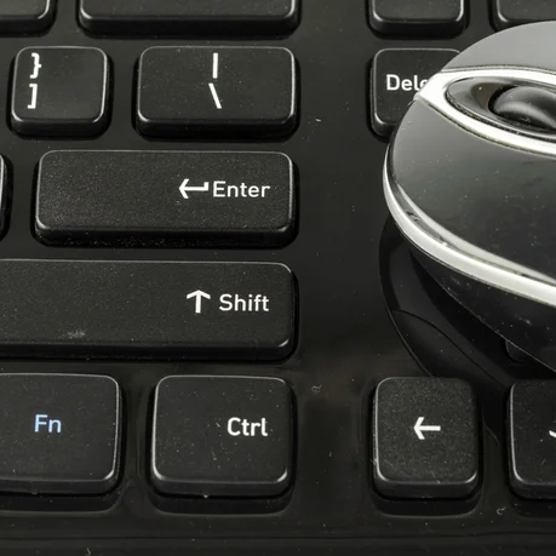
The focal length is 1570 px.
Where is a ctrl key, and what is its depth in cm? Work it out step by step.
Location: (222, 436)
Opposite edges: (153, 436), (292, 436)
Span in pixels = 292 - 153 = 139 px
Actual span ≈ 1.9 cm
Depth = focal length * actual span / span in pixels = 1570 * 1.9 / 139 = 21.5 cm
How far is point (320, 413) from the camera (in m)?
0.22
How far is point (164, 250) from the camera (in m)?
0.23
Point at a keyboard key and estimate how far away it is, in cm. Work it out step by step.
Location: (166, 199)
Opposite edges: (38, 196), (294, 201)
Span in pixels = sqrt((294 - 38)^2 + (201 - 196)^2) = 256 px
Actual span ≈ 3.8 cm
Depth = focal length * actual span / span in pixels = 1570 * 3.8 / 256 = 23.3 cm
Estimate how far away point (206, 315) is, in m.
0.23
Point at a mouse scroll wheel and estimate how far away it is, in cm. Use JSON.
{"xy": [536, 109], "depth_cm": 22.1}
